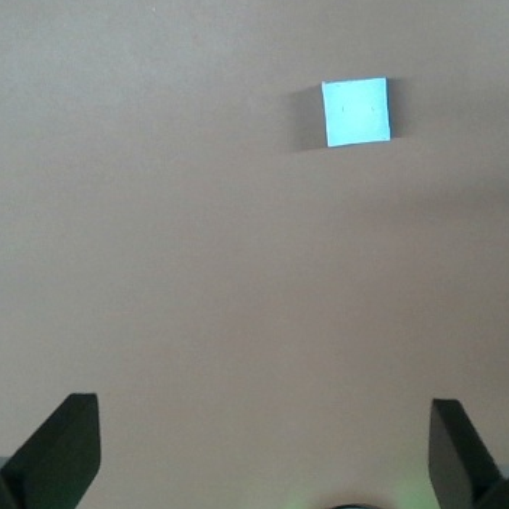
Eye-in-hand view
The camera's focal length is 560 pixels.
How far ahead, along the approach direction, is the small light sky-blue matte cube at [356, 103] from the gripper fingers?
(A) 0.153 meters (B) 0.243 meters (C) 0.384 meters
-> (C)
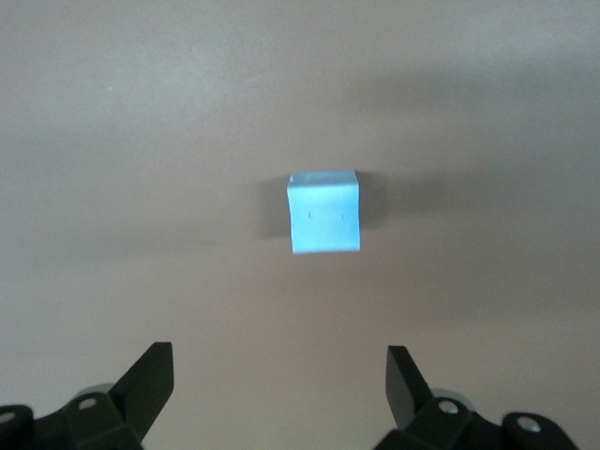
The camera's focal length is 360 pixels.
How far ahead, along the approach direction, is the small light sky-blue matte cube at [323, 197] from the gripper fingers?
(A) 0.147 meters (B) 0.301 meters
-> (A)
